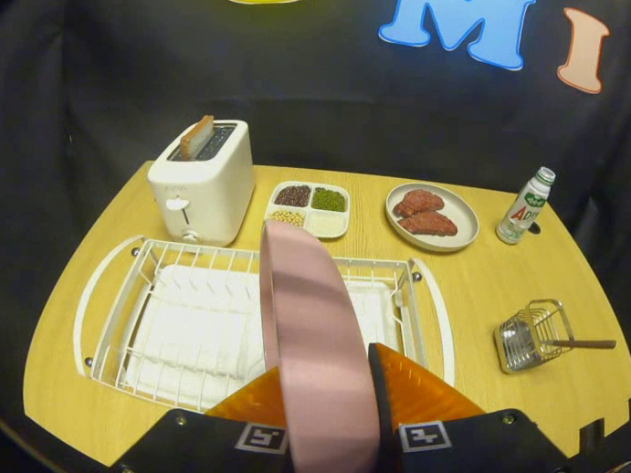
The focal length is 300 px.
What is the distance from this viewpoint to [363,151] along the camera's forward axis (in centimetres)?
73.1

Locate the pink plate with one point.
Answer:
(314,347)

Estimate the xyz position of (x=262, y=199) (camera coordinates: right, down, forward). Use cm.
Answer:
(-11.4, -9.0, 63.0)

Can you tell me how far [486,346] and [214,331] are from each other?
39.5cm

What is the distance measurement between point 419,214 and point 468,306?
0.249 m

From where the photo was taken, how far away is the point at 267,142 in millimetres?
721

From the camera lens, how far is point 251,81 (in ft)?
1.965

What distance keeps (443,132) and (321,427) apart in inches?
30.39

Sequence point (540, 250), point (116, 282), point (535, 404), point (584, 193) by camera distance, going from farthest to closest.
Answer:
point (584, 193)
point (540, 250)
point (116, 282)
point (535, 404)

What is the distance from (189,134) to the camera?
0.433m

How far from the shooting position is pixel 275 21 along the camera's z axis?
0.487 meters

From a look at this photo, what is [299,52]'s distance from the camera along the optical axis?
0.546m

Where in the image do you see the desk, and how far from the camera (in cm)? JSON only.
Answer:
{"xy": [542, 292], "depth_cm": 44.6}

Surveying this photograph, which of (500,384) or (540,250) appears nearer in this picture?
(500,384)

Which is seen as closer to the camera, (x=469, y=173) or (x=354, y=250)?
(x=354, y=250)

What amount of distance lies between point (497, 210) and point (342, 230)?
44.0cm

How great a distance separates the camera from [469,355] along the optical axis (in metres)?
0.356

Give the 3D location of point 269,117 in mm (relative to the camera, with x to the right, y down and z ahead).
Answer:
(-118, -329, 670)

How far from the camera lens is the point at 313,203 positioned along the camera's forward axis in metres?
0.605
